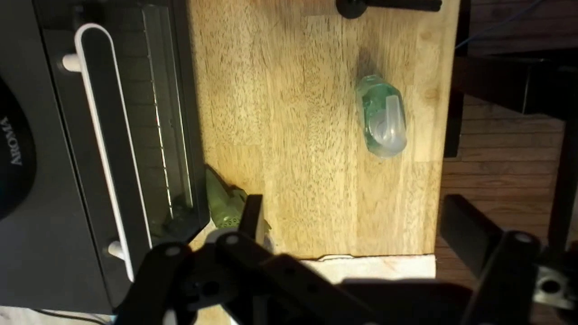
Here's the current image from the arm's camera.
Input: Give the pixel coordinates of the bottle.
Output: <371, 97>
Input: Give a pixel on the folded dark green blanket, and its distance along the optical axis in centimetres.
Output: This photo doesn't show any folded dark green blanket.
